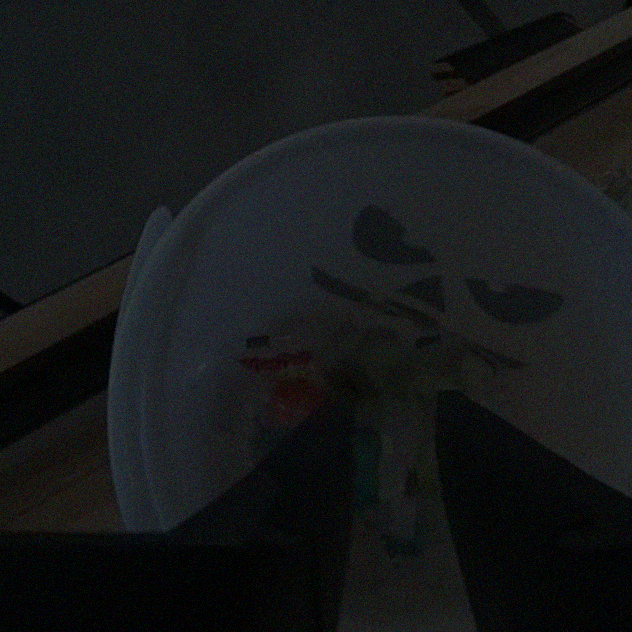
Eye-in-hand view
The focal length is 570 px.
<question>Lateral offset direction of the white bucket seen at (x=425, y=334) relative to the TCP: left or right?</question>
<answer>right</answer>
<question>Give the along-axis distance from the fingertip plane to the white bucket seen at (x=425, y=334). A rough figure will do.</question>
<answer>0.11 metres</answer>
